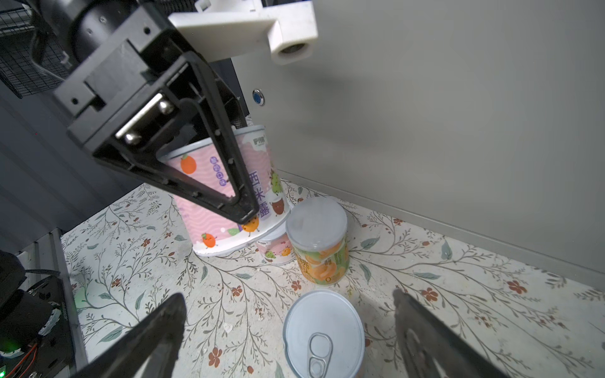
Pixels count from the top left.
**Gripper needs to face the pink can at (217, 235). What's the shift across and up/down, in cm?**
left 4.2, up 0.5

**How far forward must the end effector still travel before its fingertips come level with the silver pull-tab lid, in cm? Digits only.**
4.8

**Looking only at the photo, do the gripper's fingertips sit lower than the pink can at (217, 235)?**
yes

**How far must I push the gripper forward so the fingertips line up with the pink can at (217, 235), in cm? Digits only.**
3.9

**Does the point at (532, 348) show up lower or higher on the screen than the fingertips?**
lower

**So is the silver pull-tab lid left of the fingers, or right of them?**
right

